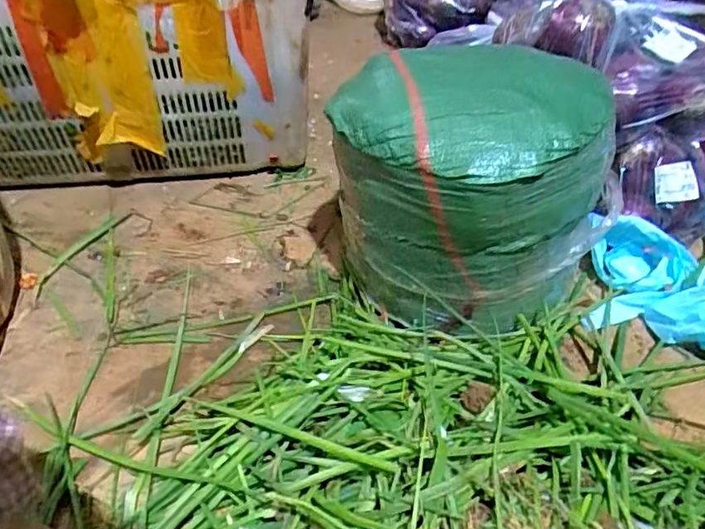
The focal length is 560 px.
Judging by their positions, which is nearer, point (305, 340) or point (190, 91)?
point (305, 340)

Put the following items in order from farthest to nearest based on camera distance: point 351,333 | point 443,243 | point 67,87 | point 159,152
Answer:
point 159,152 > point 67,87 > point 351,333 > point 443,243

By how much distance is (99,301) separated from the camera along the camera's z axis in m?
0.710

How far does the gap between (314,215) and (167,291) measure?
23.8 cm

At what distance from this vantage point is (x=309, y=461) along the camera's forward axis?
1.641 ft

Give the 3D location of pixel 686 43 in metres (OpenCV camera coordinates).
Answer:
(0.451, -0.298, 0.758)

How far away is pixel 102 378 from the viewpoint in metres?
0.617

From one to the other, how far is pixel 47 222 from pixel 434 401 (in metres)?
0.641

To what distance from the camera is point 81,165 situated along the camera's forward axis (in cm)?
86.3

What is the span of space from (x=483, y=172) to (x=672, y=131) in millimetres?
360

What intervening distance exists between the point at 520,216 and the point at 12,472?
0.442 metres

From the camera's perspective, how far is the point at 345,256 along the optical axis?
753 mm

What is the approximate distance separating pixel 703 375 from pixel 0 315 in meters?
0.806

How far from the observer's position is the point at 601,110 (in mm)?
576

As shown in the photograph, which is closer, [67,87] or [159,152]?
[67,87]

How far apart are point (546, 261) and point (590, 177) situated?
0.317ft

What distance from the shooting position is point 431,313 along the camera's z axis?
0.627 meters

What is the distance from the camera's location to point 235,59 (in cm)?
81.1

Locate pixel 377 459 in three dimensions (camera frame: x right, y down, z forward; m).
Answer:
(0.021, 0.165, 0.474)

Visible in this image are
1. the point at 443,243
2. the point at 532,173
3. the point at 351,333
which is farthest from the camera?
the point at 351,333

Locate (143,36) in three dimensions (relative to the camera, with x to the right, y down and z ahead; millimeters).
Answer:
(-278, -304, 748)

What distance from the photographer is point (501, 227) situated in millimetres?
538

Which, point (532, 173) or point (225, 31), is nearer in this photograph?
point (532, 173)
